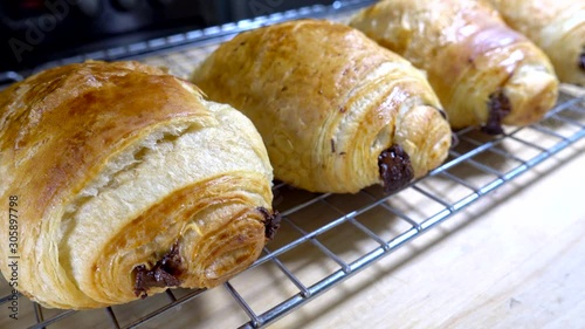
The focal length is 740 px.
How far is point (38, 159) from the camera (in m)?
0.212
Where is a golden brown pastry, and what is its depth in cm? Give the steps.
Position in the image: (329, 104)
Edges: (212, 55), (446, 156)
Apparent size = sqrt((446 - 212)**2 + (156 - 55)**2) = 255 px
Actual size ~ 9.3 cm
Depth = focal length * actual size / apparent size = 740 * 9.3 / 255 = 27.0 cm
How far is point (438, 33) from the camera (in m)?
0.316
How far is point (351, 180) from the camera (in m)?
0.268
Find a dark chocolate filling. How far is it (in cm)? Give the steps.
Position in the image: (159, 273)
Edges: (135, 290), (180, 258)
Apparent size = sqrt((180 - 135)**2 + (290 - 258)**2) = 55 px
Actual size ~ 1.6 cm
Depth = focal length * actual size / apparent size = 740 * 1.6 / 55 = 21.5 cm
